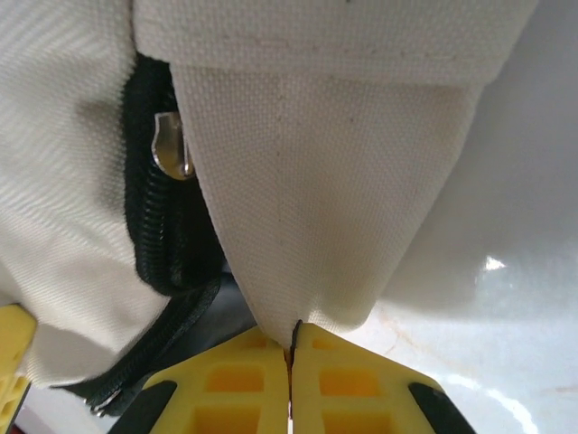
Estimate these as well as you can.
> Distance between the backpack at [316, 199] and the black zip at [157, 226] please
Somewhere around 35 mm.
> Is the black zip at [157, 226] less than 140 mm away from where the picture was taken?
Yes.
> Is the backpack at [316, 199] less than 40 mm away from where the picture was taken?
No.
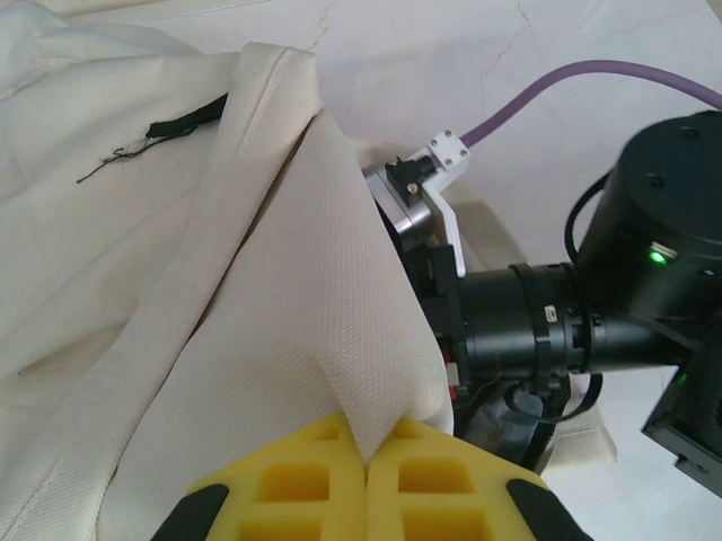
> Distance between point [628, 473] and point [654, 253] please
Somewhere around 289 mm.
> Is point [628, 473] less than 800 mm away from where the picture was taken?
Yes.
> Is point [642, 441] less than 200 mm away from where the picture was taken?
No.
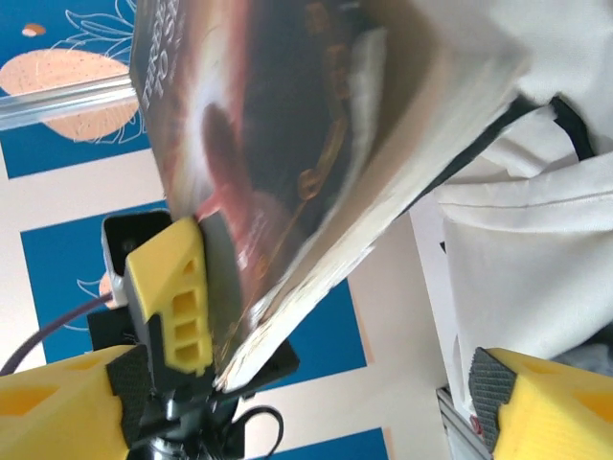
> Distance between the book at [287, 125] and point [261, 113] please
Somewhere around 14 mm.
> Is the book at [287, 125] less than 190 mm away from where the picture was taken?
Yes.
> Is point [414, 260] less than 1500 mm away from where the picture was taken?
Yes.
